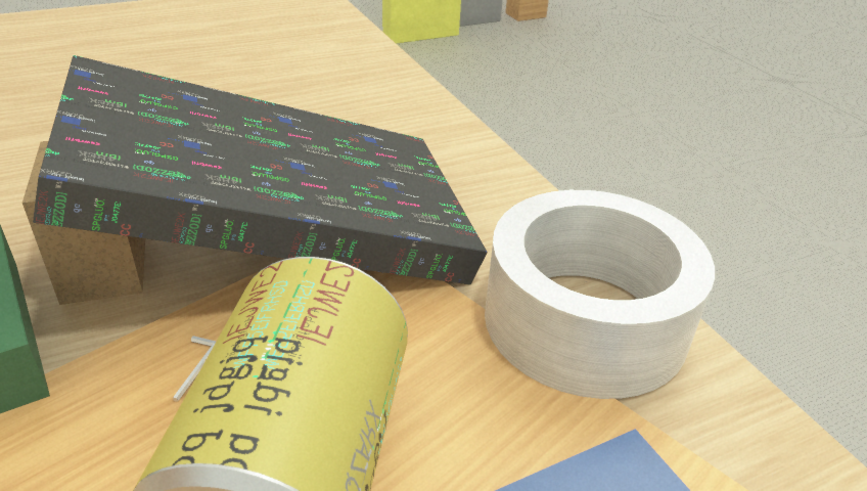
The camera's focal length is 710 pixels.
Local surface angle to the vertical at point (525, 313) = 0 deg
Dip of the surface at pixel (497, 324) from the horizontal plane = 90 deg
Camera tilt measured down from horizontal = 37 deg
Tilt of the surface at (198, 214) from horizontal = 90 deg
